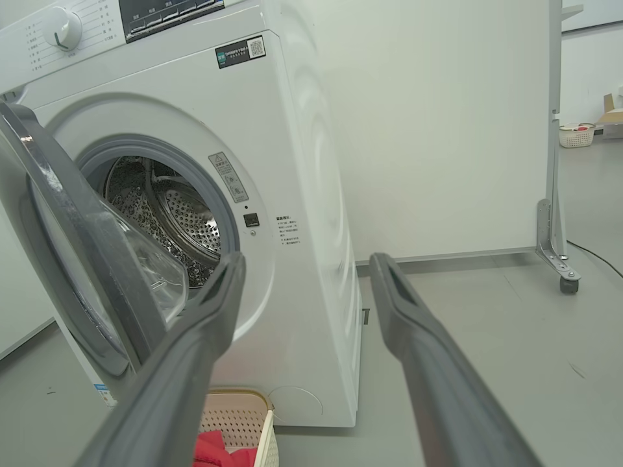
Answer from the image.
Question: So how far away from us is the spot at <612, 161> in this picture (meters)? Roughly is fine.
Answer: 1.97

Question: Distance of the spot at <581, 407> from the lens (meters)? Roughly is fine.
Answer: 0.57

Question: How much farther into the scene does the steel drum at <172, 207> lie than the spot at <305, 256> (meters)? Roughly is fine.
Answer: 0.39

